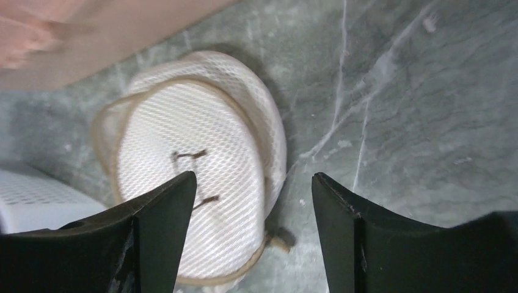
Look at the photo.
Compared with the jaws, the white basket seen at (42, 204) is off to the left.
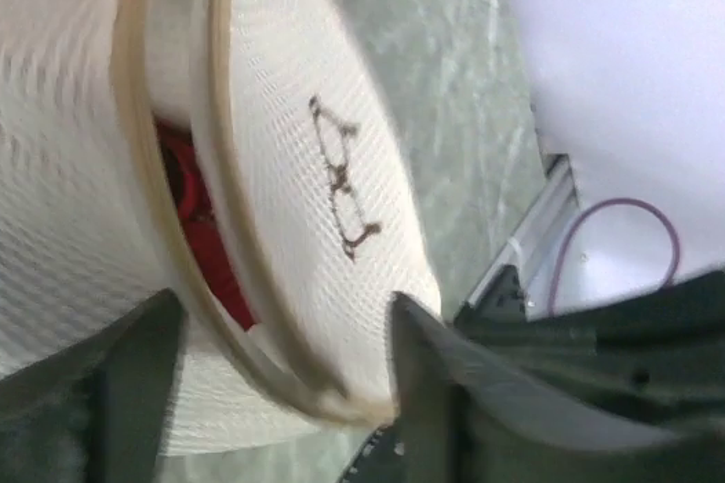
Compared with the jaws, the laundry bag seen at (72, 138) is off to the left.
